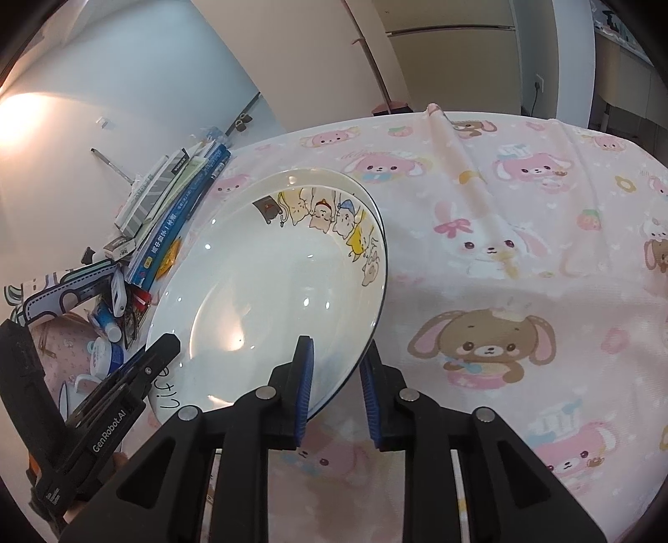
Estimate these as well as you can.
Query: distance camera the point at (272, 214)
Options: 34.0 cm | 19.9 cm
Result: 19.9 cm
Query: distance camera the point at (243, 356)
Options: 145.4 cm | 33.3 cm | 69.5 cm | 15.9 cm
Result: 15.9 cm
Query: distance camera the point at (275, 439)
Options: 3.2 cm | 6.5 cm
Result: 6.5 cm
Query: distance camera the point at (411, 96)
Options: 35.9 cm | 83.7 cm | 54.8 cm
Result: 83.7 cm
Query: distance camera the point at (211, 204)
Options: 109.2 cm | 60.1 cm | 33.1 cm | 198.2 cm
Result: 33.1 cm
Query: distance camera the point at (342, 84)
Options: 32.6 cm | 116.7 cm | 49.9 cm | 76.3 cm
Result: 116.7 cm
